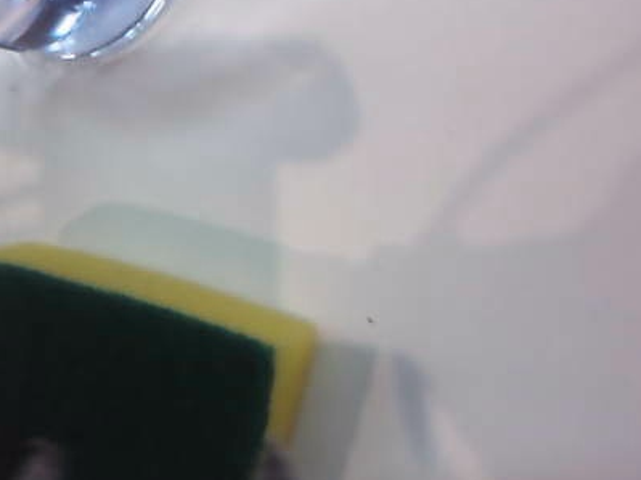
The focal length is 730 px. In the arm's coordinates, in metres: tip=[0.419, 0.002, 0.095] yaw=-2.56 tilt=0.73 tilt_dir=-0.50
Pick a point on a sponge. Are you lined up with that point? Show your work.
Sponge: pixel (114, 411)
Spot straight below the gripper: (256, 398)
Offset right in the image ≈ -0.027 m
Offset up in the image ≈ -0.005 m
Image right, in the arm's axes = (cos(yaw), sin(yaw)) = (cos(-2.56), sin(-2.56)) = (-0.836, -0.549)
Image up, in the arm's axes = (-sin(yaw), cos(yaw)) = (0.549, -0.836)
Move = offset right × image right + offset up × image up = -0.027 × (-0.836, -0.549) + (-0.005) × (0.549, -0.836) = (0.020, 0.019) m
Goal = tip + move = (0.419, 0.002) + (0.020, 0.019) = (0.439, 0.021) m
Length of the move = √(0.020² + 0.019²) = 0.028 m
Lined up (within 0.02 m)? 0.028 ≥ 0.02, so no
